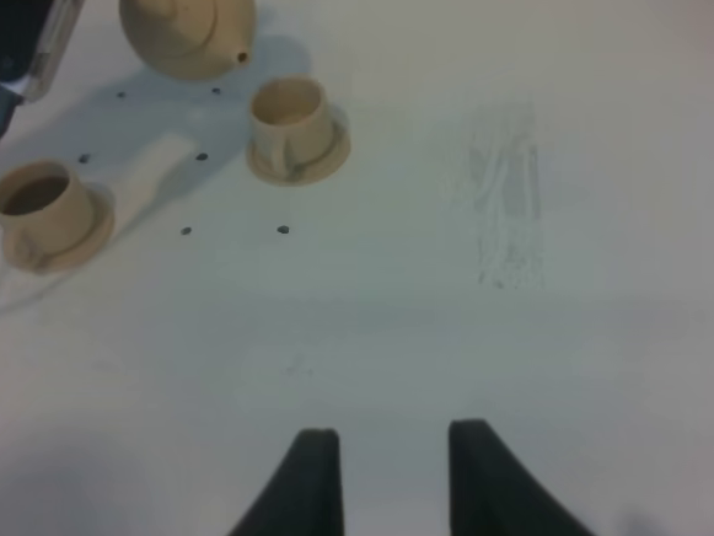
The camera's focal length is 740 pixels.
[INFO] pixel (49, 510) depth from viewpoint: 92 mm.
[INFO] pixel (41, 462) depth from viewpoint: 385 mm.
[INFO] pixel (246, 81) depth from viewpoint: 565 mm.
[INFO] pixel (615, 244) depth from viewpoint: 422 mm.
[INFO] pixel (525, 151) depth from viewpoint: 477 mm.
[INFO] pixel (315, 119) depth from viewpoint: 473 mm.
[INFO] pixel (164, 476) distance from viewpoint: 371 mm.
